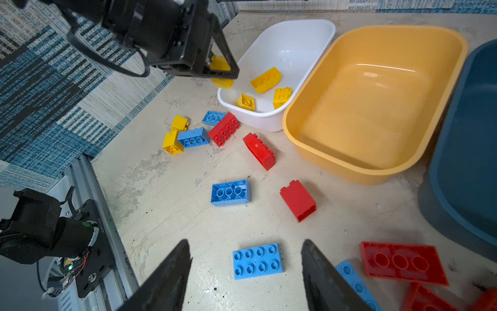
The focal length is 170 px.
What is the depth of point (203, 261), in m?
0.27
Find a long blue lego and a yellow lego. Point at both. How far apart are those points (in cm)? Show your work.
Long blue lego: pixel (256, 261), depth ≈ 23.0 cm
Yellow lego: pixel (266, 81), depth ≈ 38.6 cm
Difference across the image ≈ 28.4 cm
Depth difference = 38.6 − 23.0 = 15.6 cm
Straight-line distance = √(difference across the image² + depth difference²) = √(28.4² + 15.6²) = 32.4 cm
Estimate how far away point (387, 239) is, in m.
0.21
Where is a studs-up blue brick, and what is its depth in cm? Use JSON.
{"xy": [344, 268], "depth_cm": 19.8}
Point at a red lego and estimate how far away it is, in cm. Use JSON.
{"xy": [409, 262], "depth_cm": 18.0}
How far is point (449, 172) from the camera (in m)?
0.21
